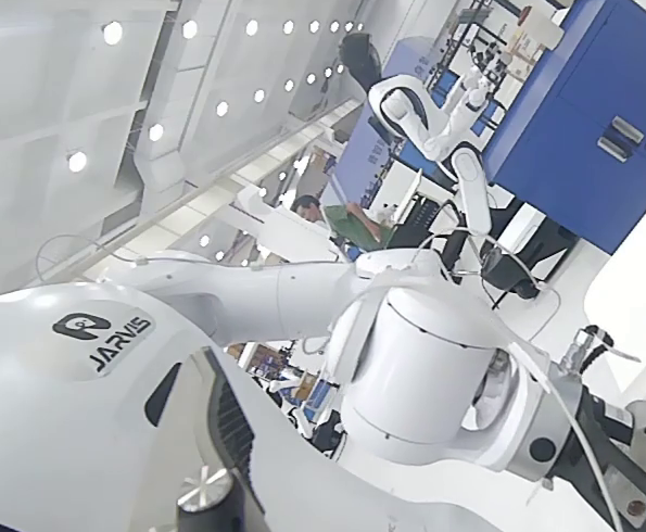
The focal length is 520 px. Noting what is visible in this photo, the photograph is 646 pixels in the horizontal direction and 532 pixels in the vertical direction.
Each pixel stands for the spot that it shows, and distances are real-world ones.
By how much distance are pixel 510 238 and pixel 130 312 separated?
6.784 ft

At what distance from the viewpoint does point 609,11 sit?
1209 mm

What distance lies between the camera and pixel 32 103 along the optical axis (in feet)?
13.119

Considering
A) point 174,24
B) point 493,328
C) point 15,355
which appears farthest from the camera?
point 174,24

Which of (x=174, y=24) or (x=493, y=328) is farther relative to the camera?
(x=174, y=24)

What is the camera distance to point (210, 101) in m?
5.615

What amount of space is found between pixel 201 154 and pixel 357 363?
5.742 m

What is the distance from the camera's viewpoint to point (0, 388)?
1.219ft

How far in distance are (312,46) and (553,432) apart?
240.25 inches

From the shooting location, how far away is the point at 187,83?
5.180 meters

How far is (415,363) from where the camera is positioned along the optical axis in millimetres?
285

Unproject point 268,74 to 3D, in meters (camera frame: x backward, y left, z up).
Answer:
(-5.774, 0.485, 1.972)

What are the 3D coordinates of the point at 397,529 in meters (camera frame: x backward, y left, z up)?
(-0.464, -0.069, -0.244)

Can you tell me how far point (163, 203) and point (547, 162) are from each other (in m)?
4.630

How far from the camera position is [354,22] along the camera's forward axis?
580.4cm

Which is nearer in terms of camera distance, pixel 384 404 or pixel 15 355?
pixel 384 404

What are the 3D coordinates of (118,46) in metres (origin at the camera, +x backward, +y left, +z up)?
(-4.400, 1.453, 1.623)

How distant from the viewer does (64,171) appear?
4.559 metres

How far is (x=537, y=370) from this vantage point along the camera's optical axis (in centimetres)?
27.0

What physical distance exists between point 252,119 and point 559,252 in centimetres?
427.7

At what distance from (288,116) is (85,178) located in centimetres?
221.5

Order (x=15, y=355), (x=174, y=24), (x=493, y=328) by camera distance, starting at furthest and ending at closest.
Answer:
(x=174, y=24) → (x=15, y=355) → (x=493, y=328)
